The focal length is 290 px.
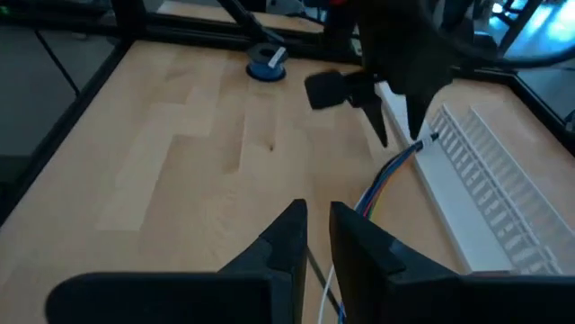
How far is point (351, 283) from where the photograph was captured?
7.8cm

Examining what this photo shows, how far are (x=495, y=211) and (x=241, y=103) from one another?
346 millimetres

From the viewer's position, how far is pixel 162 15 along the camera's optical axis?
524mm

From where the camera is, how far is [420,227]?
1.062 ft

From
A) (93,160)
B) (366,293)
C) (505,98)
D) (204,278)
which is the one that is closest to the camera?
(204,278)

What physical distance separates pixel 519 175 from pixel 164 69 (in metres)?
0.504

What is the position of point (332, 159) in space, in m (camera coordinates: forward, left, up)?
(0.373, -0.056, 0.004)

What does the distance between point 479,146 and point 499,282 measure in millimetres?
436

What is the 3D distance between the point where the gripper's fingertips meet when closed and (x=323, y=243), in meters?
0.196

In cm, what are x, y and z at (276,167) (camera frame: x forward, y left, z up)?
(35.2, 1.5, -0.6)

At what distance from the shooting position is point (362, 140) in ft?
1.338

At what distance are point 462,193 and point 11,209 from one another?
479mm

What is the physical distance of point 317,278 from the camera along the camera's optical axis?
26.9cm

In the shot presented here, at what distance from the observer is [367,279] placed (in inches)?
2.60

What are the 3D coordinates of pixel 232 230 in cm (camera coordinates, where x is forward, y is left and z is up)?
(28.8, 5.6, -6.7)

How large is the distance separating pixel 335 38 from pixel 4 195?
0.498 meters

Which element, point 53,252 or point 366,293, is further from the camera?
point 53,252

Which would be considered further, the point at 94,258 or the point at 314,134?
the point at 314,134

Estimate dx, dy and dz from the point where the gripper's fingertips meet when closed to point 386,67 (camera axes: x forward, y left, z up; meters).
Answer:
(0.164, -0.081, 0.107)

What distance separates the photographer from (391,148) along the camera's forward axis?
407mm

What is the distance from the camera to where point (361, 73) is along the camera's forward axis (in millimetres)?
308

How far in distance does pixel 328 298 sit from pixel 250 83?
13.10 inches

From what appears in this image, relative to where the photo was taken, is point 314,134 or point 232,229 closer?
point 232,229

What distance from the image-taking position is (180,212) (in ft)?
0.960

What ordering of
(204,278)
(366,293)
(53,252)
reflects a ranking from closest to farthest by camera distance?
(204,278), (366,293), (53,252)

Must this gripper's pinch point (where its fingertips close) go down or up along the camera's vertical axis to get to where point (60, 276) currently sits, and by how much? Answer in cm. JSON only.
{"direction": "down", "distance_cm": 7.5}

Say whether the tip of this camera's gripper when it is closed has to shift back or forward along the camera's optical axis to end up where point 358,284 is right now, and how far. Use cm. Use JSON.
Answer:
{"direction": "back", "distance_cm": 3.6}
